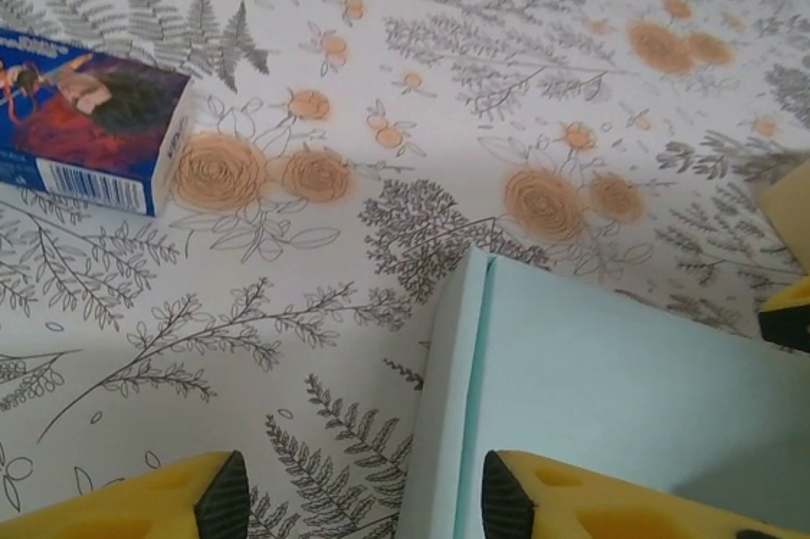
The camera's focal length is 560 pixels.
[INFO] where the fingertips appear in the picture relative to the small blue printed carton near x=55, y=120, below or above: below
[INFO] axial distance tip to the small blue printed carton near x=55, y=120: 119 mm
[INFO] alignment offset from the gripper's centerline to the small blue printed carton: 102 mm left, 37 mm up
